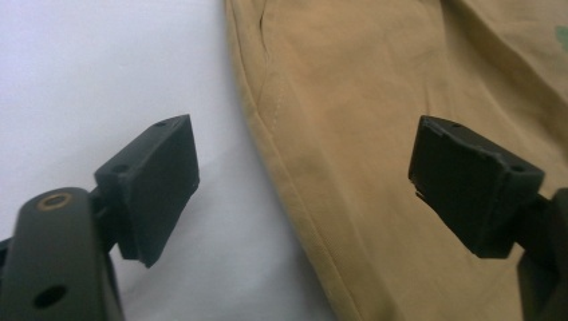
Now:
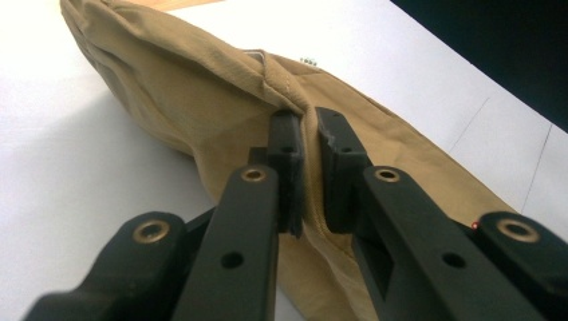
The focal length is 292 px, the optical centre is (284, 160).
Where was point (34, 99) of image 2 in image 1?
out of view
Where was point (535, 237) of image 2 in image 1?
on the gripper
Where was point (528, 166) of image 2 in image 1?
out of view
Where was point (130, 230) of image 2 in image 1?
on the gripper
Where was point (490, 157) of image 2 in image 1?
out of view
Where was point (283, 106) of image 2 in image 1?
moved
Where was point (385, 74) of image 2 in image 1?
out of view
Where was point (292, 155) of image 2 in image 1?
on the gripper
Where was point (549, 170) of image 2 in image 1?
out of view
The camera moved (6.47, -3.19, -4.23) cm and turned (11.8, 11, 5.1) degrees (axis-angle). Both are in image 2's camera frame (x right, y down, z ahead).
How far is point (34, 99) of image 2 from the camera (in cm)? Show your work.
In image 1: out of view, so can't triangulate
Depth ≈ 19.9 cm
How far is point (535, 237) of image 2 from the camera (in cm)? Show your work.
In image 1: it moves with the camera, so can't triangulate
Depth ≈ 6.1 cm
